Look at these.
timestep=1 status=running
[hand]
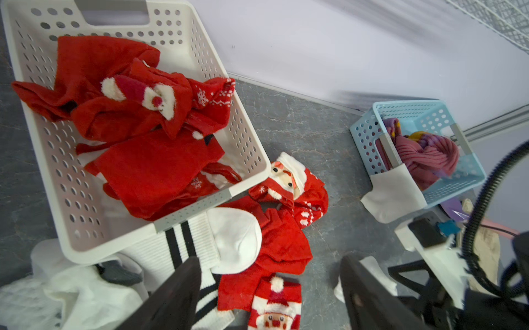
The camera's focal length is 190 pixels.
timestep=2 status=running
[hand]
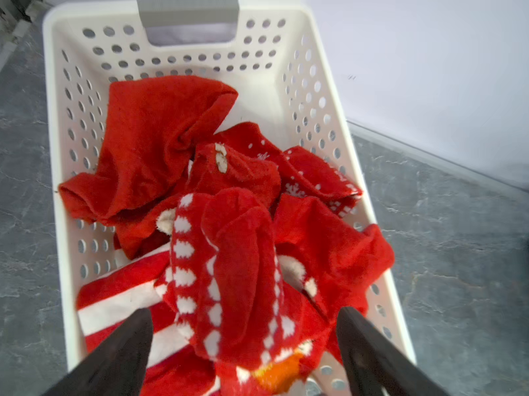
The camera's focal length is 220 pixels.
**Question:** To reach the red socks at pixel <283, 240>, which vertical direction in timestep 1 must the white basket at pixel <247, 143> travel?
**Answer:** down

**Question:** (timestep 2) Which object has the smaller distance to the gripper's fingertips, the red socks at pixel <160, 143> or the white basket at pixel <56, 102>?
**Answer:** red socks

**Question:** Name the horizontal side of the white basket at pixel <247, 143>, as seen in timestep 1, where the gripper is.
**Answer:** right

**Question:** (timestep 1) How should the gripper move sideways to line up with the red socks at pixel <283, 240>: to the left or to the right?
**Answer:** right

